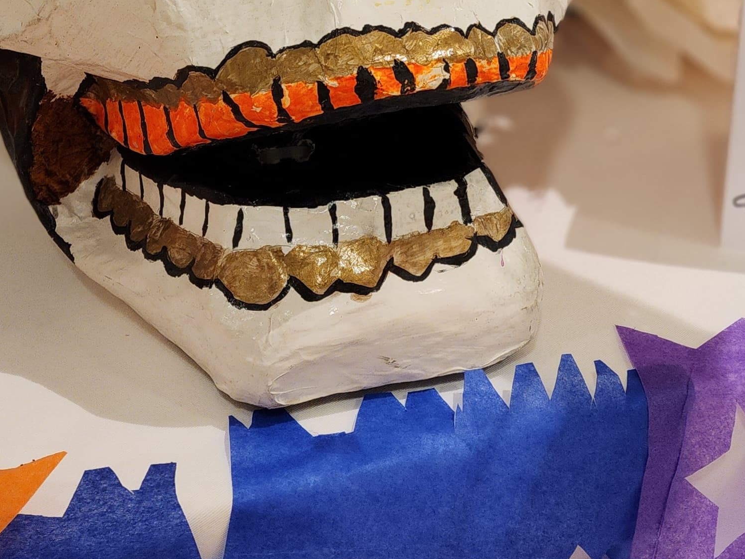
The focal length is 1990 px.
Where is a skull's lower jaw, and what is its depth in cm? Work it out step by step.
Position in the image: (318, 258)
Edge pixels: (61, 235), (538, 267)
Span in the image = √((538 - 61)² + (267 - 235)²) = 478 px
Physical span ≈ 13.8 cm
Distance from the camera = focal length × physical span / span in the image = 1990 × 13.8 / 478 = 57.5 cm
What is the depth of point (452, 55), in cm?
55.6
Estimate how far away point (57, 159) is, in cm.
63.1
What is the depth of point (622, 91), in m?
0.819
